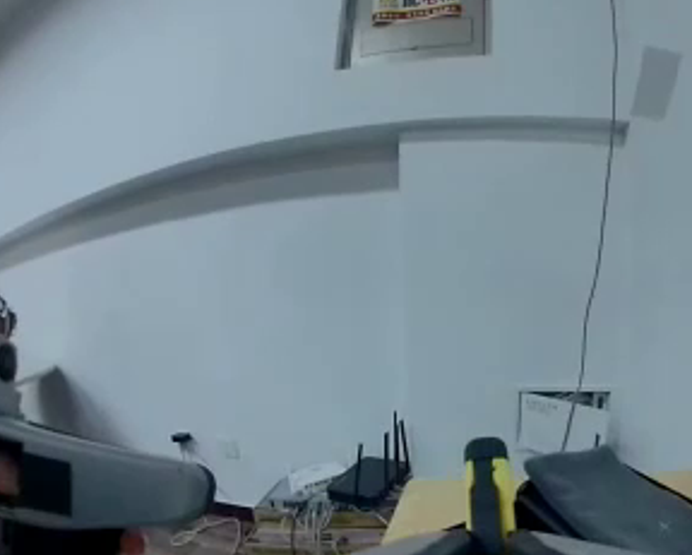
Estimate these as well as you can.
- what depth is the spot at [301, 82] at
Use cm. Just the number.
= 117.3
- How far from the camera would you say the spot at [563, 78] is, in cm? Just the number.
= 84.8
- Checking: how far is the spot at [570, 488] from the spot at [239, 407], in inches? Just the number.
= 54.4
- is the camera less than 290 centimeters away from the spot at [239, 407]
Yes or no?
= yes
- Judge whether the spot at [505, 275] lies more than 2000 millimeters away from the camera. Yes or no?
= no
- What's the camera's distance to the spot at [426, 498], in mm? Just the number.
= 419
